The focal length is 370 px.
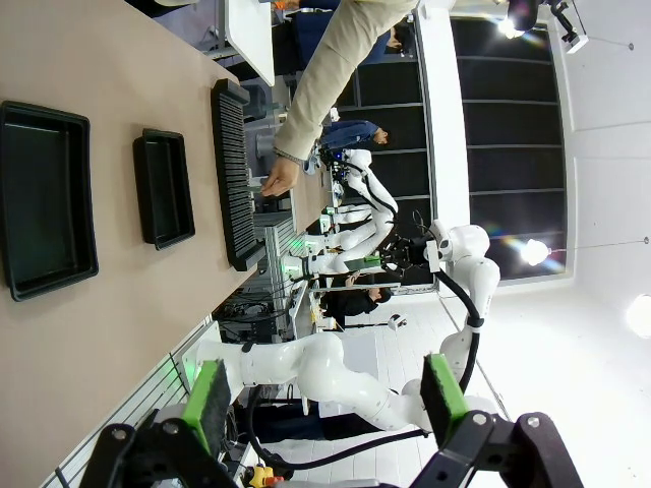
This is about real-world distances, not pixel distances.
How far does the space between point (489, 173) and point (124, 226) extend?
541.6 cm

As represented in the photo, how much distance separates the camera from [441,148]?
4.979 m

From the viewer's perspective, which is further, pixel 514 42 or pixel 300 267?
pixel 514 42

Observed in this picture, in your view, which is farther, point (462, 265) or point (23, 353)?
point (462, 265)

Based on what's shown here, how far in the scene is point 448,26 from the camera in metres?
4.528

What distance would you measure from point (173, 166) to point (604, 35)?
5174mm

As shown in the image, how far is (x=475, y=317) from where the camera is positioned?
2.921ft

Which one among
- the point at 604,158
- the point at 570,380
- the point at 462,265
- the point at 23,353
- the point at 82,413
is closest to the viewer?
the point at 23,353

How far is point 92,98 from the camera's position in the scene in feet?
1.291

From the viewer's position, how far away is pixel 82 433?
33.5 centimetres

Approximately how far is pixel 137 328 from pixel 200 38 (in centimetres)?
287.6

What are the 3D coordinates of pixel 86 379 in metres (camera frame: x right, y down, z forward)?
(-0.294, 0.161, 0.366)

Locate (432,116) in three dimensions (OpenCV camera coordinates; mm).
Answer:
(1528, -1895, 4885)

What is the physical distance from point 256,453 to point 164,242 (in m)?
0.982

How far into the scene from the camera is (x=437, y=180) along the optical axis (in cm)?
508.6

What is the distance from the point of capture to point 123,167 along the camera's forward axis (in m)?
0.483

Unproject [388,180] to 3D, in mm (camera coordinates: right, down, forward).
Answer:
(914, -1008, 5307)

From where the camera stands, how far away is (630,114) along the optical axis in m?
3.055

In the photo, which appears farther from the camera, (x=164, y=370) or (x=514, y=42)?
(x=514, y=42)

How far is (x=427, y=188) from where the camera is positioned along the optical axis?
5.257 metres

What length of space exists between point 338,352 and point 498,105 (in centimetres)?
520.0

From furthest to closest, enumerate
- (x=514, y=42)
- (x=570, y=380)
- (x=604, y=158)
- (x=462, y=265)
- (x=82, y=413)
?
(x=514, y=42)
(x=604, y=158)
(x=570, y=380)
(x=462, y=265)
(x=82, y=413)

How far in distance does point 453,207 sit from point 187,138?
195.05 inches
